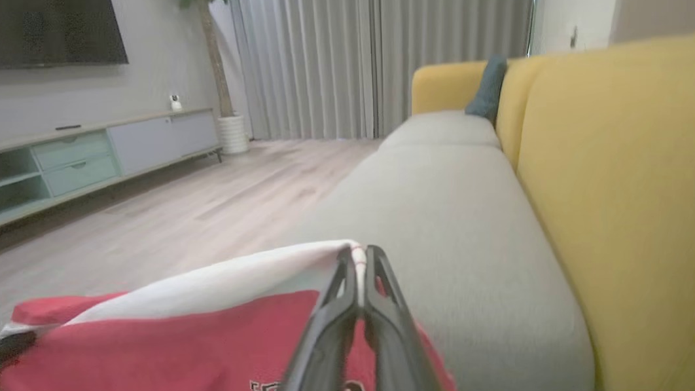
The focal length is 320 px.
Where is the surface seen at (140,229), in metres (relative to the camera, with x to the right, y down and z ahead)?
(-1.105, 0.182, 1.731)

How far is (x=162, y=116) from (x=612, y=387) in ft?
9.36

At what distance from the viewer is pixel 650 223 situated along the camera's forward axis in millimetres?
337

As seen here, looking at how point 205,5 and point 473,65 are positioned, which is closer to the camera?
point 473,65

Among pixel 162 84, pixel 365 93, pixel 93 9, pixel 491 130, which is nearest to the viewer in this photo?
pixel 491 130

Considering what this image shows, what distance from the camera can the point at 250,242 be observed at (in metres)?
1.48

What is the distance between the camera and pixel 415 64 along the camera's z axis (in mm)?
3368

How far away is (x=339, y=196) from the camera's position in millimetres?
883

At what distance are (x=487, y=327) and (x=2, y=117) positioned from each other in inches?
106.92

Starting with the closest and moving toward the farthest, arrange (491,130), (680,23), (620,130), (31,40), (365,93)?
(620,130) < (680,23) < (491,130) < (31,40) < (365,93)

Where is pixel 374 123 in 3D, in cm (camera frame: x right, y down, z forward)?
(30.1, -78.3, 363.7)

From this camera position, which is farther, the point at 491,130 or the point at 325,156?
the point at 325,156

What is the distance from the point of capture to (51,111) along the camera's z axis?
7.014ft

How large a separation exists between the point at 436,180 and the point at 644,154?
1.827 ft

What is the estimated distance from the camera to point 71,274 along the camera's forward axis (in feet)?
4.42

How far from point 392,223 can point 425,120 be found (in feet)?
5.05

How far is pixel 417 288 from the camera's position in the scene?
1.533 feet

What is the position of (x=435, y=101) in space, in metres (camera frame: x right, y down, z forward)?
(0.680, -0.722, 2.549)

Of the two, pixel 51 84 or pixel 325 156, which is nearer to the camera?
pixel 51 84

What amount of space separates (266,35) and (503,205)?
3706mm

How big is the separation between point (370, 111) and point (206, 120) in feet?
5.38

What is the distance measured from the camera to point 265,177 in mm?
2492

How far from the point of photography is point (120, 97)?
2.58m
